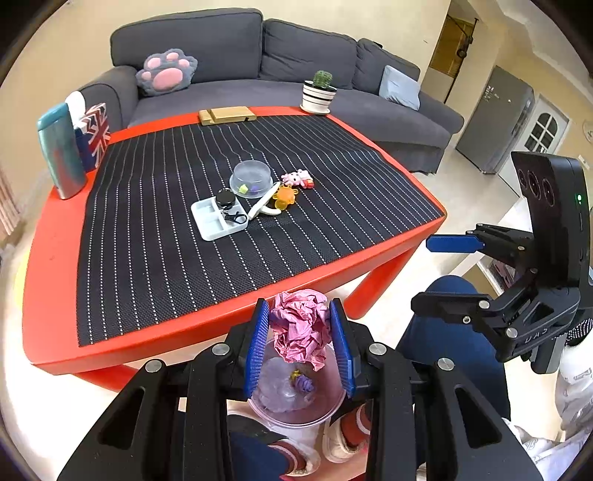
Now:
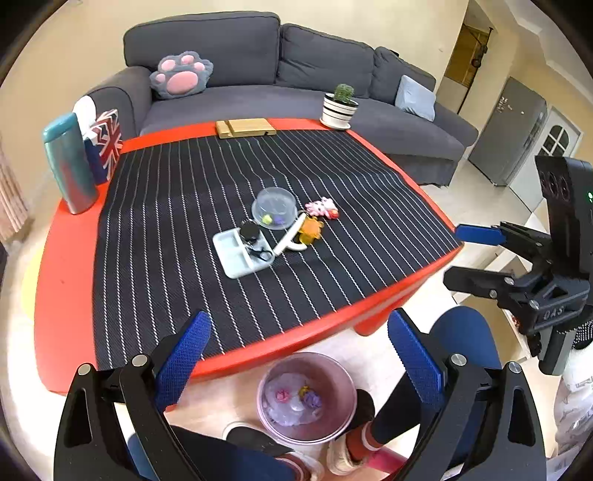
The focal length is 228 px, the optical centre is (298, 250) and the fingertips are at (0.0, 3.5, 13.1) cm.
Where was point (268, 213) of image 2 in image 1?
[244, 182]
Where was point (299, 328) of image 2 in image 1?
[272, 285]
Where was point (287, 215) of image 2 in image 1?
[263, 184]
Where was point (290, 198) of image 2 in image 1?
[266, 169]
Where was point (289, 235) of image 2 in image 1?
[263, 199]
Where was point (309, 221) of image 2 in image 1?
[284, 189]
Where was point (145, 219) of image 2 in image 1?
[130, 196]
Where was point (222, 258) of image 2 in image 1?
[199, 224]
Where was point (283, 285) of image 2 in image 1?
[257, 245]
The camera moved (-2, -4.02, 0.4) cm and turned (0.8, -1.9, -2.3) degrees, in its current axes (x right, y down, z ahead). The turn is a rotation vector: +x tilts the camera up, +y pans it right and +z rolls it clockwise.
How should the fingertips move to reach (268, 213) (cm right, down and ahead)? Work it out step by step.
In image 1: (244, 182)
Lens distortion: too large to triangulate
Depth ~ 27.9 cm
Right of the camera ~ -3.7 cm
Down from the camera ~ -4.7 cm
Offset = (right, down, depth) - fingertips = (-3.7, -4.7, 27.9) - (0.0, 3.5, 13.1) = (-3.7, -8.2, 14.8) cm
If I closed now, would that point be between the fingertips? no
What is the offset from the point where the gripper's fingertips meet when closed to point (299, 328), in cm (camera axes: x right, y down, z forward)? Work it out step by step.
In image 1: (272, 285)
Lens distortion: too large to triangulate
Depth ~ 21.5 cm
Right of the camera ~ 0.0 cm
Down from the camera ~ 7.7 cm
Offset = (right, down, depth) - fingertips = (0.0, 7.7, 21.5) - (0.0, 3.5, 13.1) = (0.0, 4.2, 8.4) cm
If I closed now, would that point be between the fingertips? no
